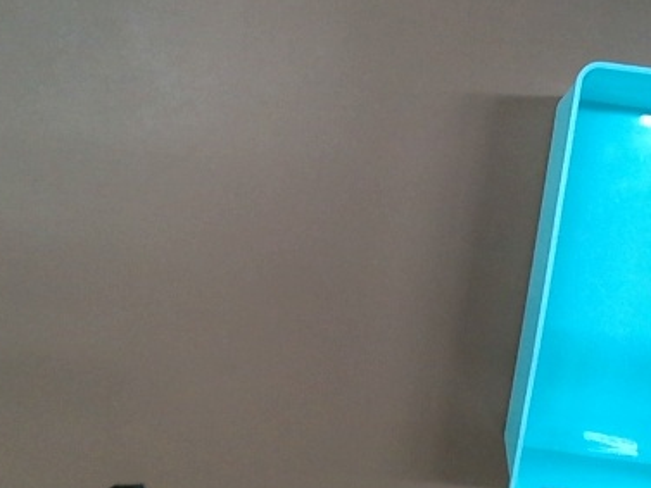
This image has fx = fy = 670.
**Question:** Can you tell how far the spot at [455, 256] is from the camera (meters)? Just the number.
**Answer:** 0.556

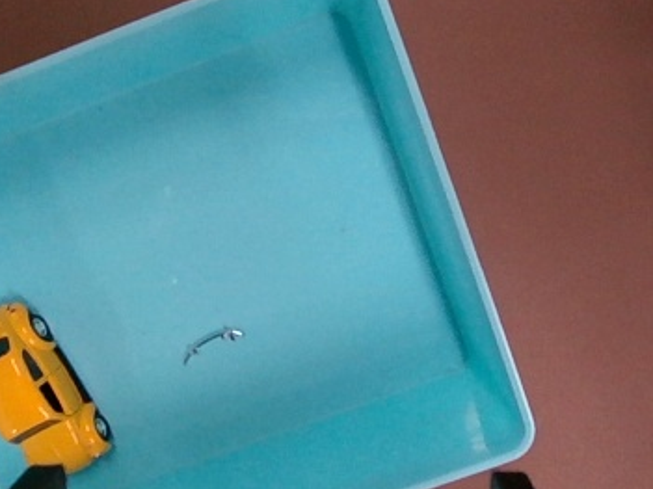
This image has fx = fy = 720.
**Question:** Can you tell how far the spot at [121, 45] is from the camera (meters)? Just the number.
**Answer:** 0.320

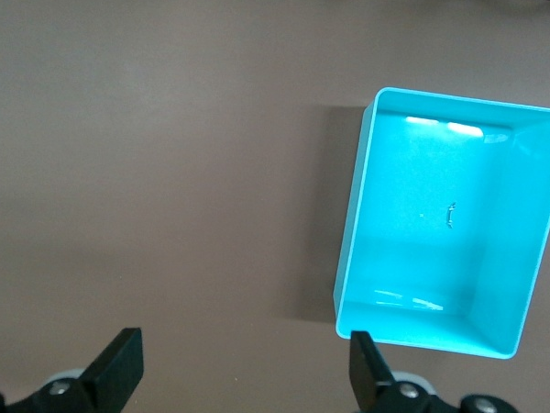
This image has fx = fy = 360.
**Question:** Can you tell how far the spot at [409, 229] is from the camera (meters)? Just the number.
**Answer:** 0.545

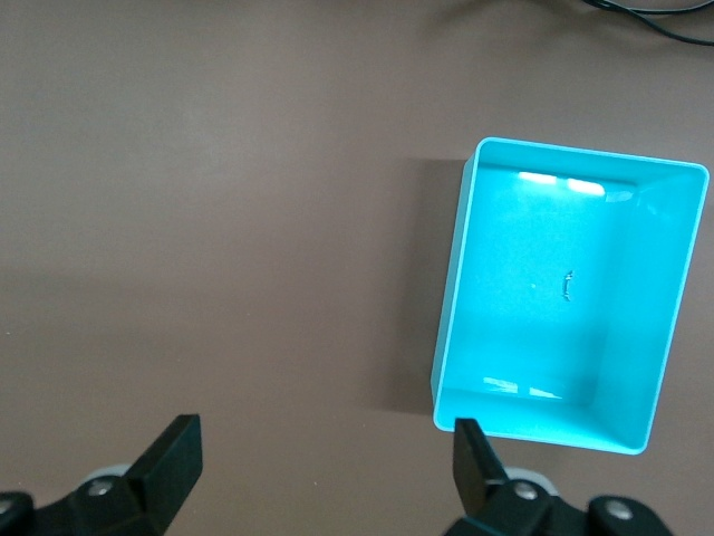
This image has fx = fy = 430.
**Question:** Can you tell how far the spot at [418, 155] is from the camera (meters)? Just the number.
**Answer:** 0.544

